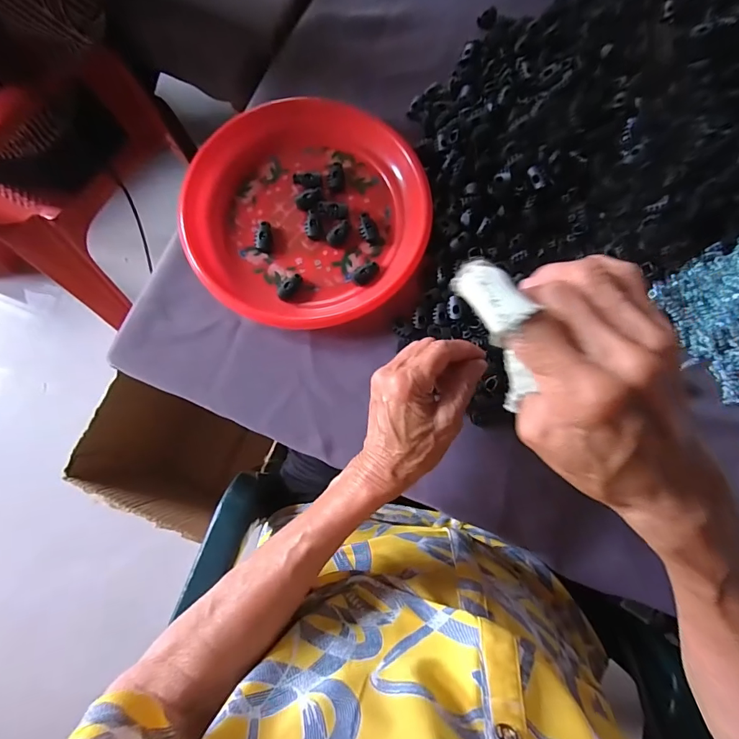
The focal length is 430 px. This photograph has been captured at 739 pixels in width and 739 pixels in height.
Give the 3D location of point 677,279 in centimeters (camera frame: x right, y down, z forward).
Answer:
(29.0, -8.5, 40.5)

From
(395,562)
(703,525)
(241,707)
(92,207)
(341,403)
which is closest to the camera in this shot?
(703,525)

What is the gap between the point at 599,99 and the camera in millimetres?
404

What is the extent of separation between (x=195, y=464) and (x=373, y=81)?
25.73 inches

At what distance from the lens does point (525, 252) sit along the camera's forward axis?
406mm

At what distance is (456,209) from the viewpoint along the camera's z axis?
1.344 feet

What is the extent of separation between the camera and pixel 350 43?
0.469m

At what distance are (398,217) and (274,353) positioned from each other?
0.596 ft

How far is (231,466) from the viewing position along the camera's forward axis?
2.697 ft

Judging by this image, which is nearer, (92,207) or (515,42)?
(515,42)

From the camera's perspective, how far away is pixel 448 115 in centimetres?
42.5

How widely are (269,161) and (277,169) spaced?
14 mm

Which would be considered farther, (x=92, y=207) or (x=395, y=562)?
(x=92, y=207)

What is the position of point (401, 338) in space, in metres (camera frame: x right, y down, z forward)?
(0.030, -0.029, 0.402)

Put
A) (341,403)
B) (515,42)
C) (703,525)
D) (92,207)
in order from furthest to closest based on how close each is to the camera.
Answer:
(92,207), (515,42), (341,403), (703,525)

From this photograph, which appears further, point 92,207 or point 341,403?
point 92,207

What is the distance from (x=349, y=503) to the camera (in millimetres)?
292

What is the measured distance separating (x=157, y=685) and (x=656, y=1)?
0.775 meters

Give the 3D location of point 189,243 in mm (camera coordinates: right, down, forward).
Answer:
(-166, -116, 397)

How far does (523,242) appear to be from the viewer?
408 millimetres

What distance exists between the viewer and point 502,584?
363 millimetres

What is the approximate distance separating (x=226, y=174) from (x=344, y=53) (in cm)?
19.5

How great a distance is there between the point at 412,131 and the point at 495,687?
47.7 cm
